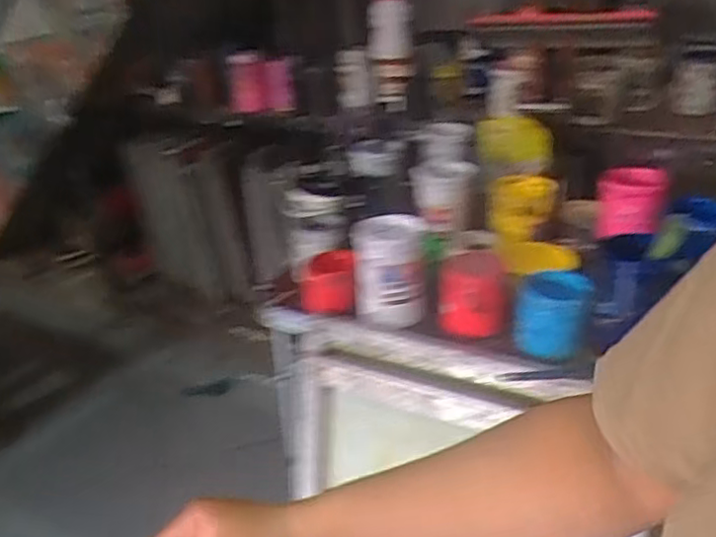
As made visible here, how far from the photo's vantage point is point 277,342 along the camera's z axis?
1.06 meters

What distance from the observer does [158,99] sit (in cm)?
202.0

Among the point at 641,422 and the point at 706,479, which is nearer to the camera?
the point at 706,479

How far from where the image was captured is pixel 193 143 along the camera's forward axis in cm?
191.0

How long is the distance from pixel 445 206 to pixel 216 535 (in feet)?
2.86

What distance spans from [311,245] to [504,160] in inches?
18.82

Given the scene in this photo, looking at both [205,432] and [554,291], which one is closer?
[554,291]

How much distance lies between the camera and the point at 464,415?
86.0 centimetres

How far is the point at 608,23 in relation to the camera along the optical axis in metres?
1.24

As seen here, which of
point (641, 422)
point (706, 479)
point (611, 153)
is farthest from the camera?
point (611, 153)

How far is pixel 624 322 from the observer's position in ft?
2.73

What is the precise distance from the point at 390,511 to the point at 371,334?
1.887 ft

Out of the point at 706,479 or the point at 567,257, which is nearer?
the point at 706,479

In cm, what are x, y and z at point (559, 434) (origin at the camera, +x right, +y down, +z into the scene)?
(11.8, 9.7, 36.9)

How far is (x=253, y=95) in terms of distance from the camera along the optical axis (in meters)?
1.82

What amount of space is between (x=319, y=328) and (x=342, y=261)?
0.405ft

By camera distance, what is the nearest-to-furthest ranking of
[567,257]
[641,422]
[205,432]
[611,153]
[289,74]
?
1. [641,422]
2. [567,257]
3. [611,153]
4. [289,74]
5. [205,432]

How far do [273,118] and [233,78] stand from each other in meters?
0.28

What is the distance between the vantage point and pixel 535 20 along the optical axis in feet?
3.68

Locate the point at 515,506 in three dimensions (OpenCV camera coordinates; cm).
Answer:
(8.9, 13.6, 35.9)

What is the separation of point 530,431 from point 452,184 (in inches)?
32.22

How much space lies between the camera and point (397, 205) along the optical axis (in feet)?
4.36

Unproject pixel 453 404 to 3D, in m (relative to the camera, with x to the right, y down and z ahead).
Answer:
(0.131, 0.186, 0.863)
